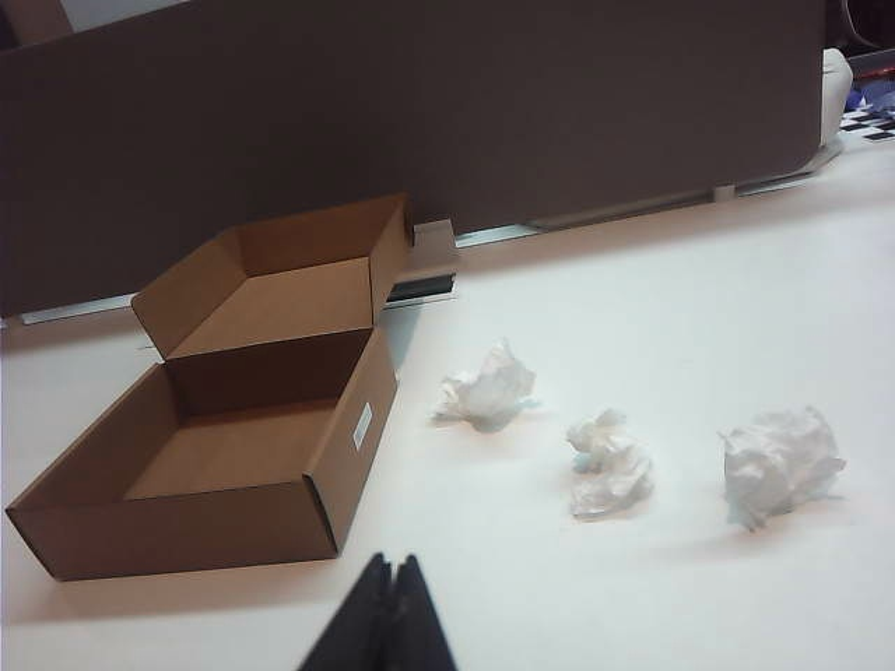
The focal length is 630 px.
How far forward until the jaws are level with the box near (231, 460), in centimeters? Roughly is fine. 31 cm.
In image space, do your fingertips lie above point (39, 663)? Yes.
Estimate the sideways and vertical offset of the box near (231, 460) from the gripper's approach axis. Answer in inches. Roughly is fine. Left: 7 in, down: 10 in.
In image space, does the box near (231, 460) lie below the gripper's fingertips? No.
